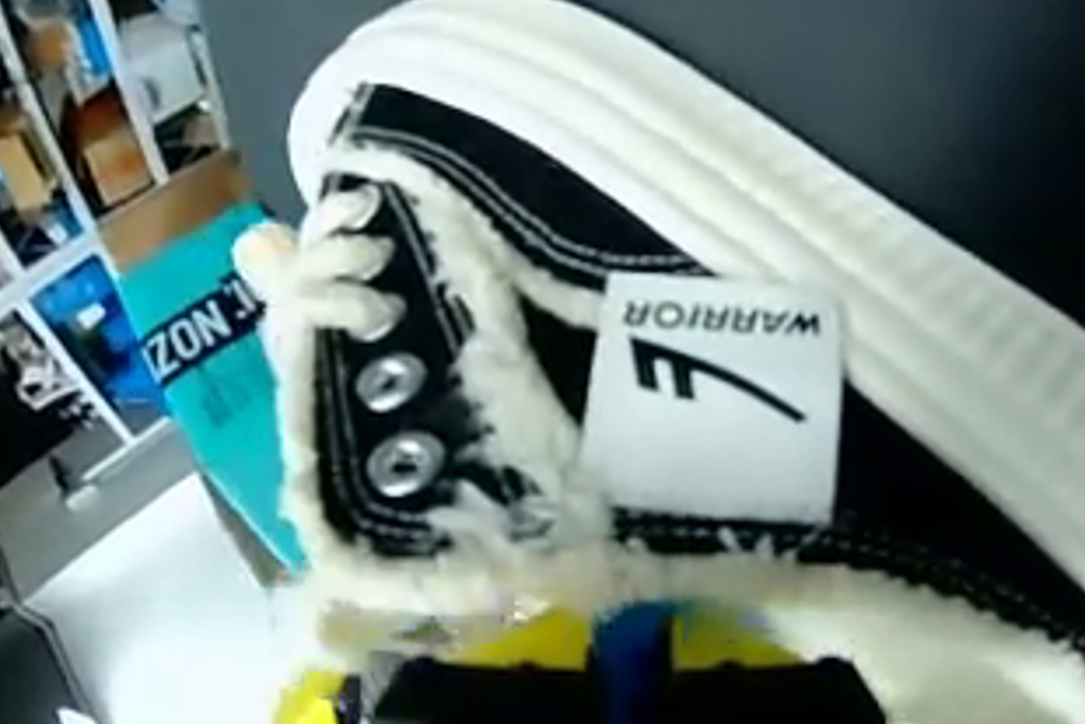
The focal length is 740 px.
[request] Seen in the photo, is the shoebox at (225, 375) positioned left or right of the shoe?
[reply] left
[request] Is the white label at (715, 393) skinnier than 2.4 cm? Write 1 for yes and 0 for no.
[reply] 0
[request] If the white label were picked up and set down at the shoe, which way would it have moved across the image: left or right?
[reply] right
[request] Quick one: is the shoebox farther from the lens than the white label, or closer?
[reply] farther
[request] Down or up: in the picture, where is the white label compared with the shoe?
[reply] up
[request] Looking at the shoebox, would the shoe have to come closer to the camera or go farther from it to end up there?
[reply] farther
